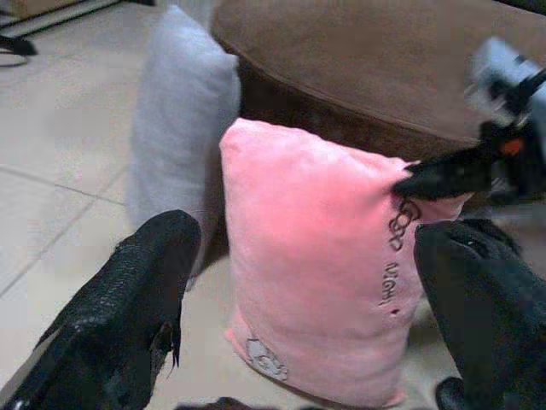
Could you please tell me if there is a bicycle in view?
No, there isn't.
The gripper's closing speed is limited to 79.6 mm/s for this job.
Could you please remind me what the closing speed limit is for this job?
79.6 mm/s
How much greater is the camera distance to the pink pillow near (316, 257) than to the surface at (460, 339) (cm)?
approx. 31.3 centimeters
How far does the surface at (419, 254) lie from the point of view of this shot (cm)?
approx. 10.0 centimeters
i need the depth for the surface at (285, 109)
Give it in cm.
approx. 46.5 centimeters
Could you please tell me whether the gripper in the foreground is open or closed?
The gripper is open.
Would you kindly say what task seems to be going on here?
The gripper seems to be getting ready to grasp a pink pillow near a brown upholstered piece.
